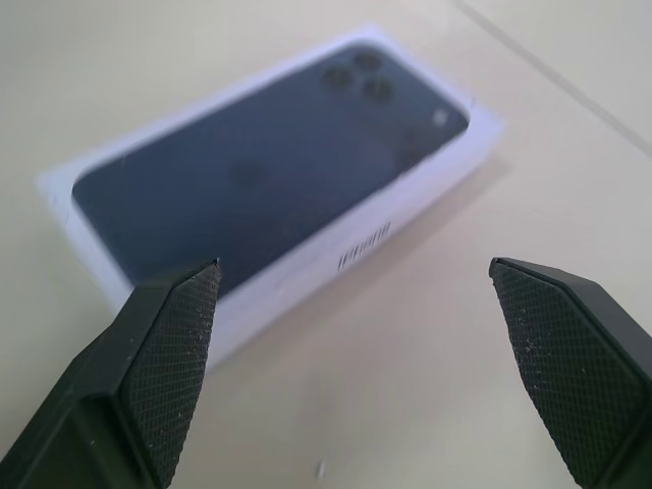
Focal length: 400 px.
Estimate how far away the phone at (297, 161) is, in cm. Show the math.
Physical size ≈ 15.9 cm
Opposite edges: (112, 255), (437, 92)
Size in pixels = sqrt((437 - 112)^2 + (255 - 92)^2) = 364 px
Depth = focal length * physical size / size in pixels = 400 * 15.9 / 364 = 17.5 cm
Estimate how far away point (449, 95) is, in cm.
19.4
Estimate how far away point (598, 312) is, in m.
0.068
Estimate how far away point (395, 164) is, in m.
0.170
